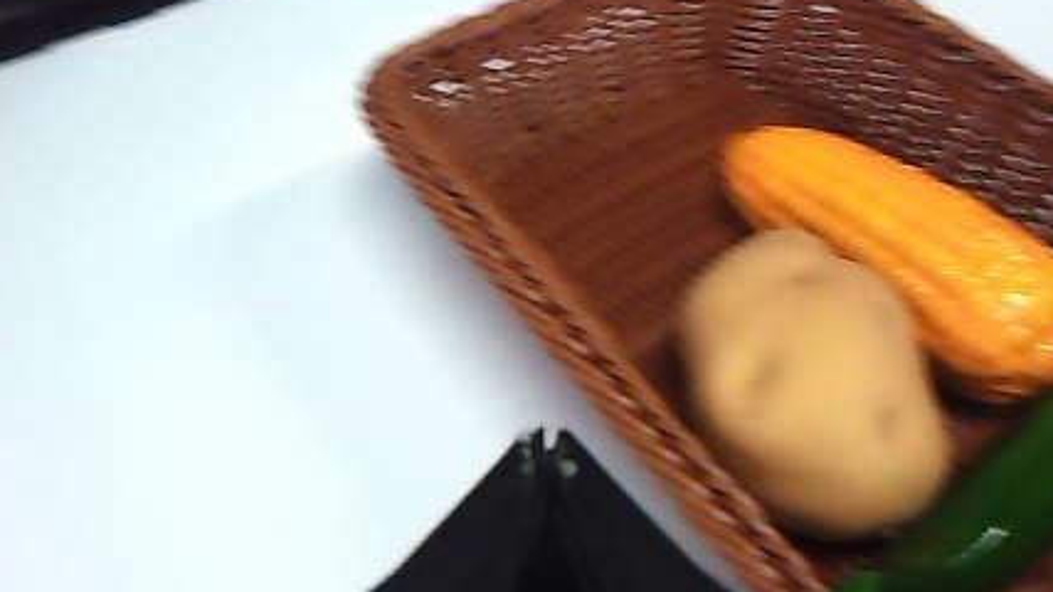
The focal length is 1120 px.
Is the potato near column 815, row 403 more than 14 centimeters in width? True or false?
false
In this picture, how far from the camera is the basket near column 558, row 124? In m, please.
0.452 meters
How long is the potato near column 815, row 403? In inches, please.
3.5 inches
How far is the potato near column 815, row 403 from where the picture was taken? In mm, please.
285 millimeters
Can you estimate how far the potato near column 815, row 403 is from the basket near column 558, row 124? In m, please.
0.200 meters
